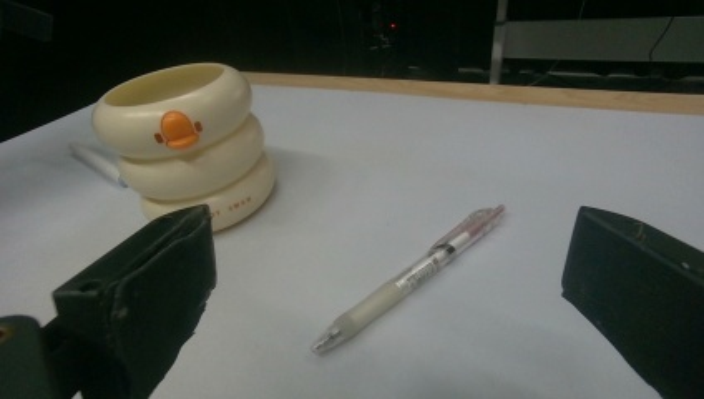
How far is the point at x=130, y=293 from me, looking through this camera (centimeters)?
6.0
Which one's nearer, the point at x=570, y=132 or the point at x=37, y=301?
point at x=37, y=301
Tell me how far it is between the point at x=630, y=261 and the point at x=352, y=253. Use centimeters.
17.5
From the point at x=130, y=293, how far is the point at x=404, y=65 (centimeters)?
207.4
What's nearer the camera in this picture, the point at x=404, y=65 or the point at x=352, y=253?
point at x=352, y=253
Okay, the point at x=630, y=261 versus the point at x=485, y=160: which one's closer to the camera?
point at x=630, y=261
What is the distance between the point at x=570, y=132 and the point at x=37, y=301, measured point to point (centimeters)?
42.1
